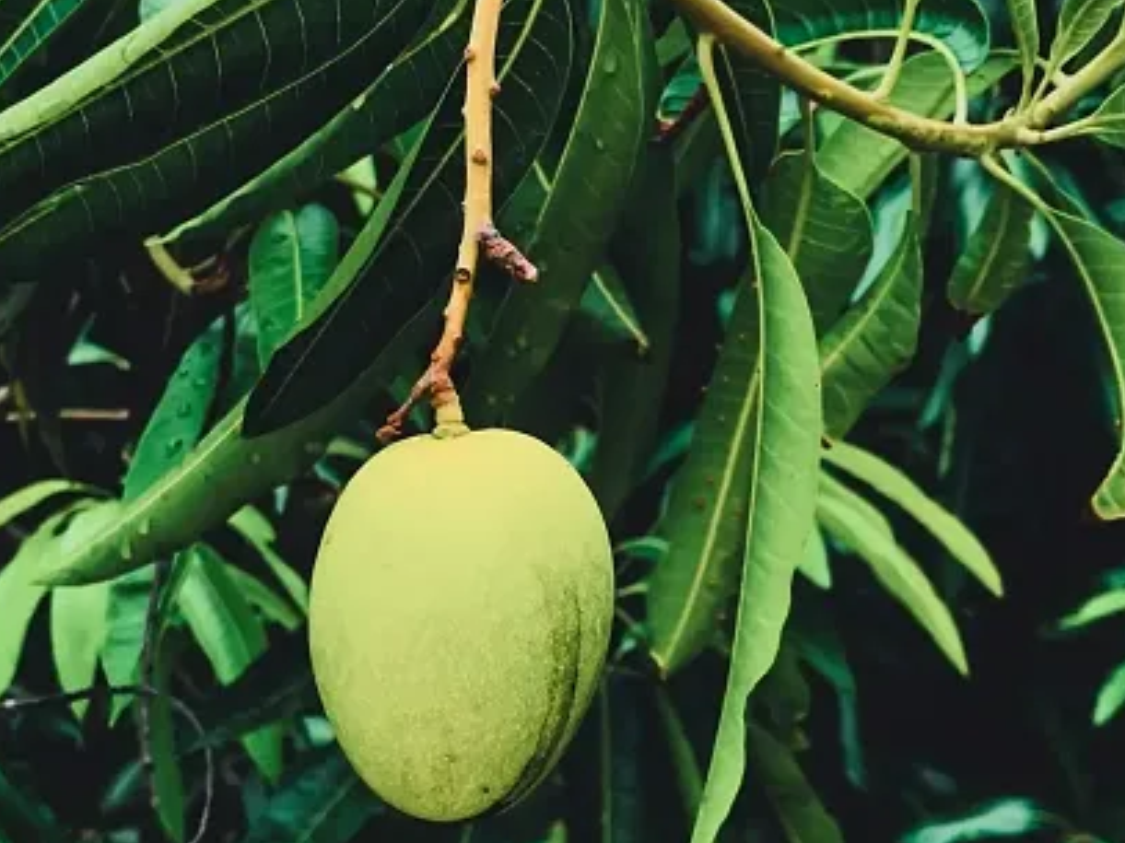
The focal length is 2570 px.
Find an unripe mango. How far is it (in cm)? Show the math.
Location: (460, 617)
Opposite edges: (435, 819), (485, 429)
Span in the image = √((485 - 435)² + (819 - 429)²) = 393 px
Real span ≈ 9.6 cm
Distance from the camera = focal length × real span / span in the image = 2570 × 9.6 / 393 = 62.8 cm
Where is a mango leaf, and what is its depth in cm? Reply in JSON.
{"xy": [767, 521], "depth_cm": 73.3}
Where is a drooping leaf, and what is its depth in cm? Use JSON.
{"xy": [156, 109], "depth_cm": 66.9}
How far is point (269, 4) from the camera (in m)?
0.688
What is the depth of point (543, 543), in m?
0.629
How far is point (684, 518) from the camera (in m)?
0.855
